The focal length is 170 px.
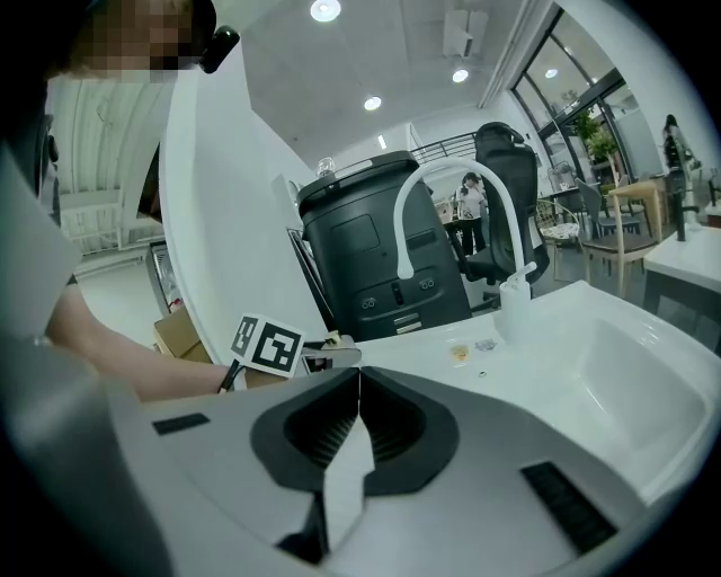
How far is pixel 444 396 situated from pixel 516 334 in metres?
0.313

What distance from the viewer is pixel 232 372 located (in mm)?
175

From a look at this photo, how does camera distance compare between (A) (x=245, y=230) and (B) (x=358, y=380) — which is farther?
(A) (x=245, y=230)

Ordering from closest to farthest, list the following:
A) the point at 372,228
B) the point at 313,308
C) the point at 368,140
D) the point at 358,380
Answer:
the point at 358,380
the point at 313,308
the point at 372,228
the point at 368,140

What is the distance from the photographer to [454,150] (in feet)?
12.701

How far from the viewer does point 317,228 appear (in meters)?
0.622

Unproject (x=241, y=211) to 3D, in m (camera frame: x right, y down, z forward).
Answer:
(-0.280, -0.173, 0.331)

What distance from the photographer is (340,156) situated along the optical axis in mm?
4653

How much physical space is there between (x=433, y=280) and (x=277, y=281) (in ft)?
1.698

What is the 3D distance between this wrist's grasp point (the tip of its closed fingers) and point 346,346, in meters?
0.204

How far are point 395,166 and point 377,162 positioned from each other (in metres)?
0.075

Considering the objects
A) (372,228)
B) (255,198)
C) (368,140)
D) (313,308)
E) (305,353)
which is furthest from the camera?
(368,140)

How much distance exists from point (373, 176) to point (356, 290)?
0.417 metres

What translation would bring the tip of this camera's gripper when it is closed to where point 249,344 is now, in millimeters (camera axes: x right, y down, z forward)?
(-125, 17, 67)

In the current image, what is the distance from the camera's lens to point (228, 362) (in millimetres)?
348

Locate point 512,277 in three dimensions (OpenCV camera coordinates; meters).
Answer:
(0.266, -0.013, 0.243)

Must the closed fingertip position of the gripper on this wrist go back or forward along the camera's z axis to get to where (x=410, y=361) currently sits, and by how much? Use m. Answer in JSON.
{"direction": "forward", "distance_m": 0.232}

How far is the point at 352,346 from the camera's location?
304 mm

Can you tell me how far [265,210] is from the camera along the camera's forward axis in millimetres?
406

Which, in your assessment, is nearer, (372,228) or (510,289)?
(510,289)

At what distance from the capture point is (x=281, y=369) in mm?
188

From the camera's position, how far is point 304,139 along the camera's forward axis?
3.832m

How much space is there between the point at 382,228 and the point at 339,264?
0.204 metres

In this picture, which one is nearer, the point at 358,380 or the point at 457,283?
the point at 358,380

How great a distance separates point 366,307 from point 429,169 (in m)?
0.497

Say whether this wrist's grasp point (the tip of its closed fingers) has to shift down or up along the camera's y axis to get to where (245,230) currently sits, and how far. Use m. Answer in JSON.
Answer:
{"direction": "up", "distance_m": 0.178}

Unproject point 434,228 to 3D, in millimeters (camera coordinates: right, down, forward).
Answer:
(269, -210, 581)
